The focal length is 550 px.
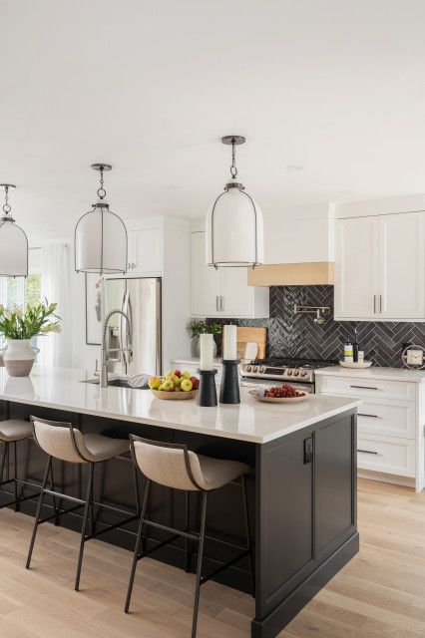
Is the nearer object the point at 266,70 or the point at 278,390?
the point at 266,70

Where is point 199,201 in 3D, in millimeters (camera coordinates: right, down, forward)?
(-125, -1085, 5078)

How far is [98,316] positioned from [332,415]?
4.13 meters

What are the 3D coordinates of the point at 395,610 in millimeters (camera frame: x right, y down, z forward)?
(887, 1414, 2660)

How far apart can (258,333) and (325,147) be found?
2814 mm

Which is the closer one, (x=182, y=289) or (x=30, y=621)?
(x=30, y=621)

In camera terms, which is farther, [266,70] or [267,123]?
[267,123]

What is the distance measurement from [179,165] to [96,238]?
785 millimetres

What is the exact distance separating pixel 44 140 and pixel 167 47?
142 cm

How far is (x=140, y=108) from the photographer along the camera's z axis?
275 centimetres

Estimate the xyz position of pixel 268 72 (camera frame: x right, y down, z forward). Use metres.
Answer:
(0.24, -1.05, 2.32)

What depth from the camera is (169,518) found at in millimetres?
3086

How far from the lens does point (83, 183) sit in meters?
4.36

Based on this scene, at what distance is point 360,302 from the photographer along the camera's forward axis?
504 cm

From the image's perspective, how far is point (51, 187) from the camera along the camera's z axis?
4500 mm

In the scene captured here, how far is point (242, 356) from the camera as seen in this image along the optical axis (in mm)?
5941

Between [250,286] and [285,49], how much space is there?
359 centimetres

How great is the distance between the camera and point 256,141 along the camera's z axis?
325cm

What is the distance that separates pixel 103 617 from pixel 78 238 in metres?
2.28

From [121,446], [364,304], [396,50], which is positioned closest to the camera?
[396,50]

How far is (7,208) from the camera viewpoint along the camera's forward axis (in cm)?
536

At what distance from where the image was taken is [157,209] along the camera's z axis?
215 inches

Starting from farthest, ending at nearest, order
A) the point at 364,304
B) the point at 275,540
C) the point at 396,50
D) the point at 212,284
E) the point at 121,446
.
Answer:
the point at 212,284
the point at 364,304
the point at 121,446
the point at 275,540
the point at 396,50
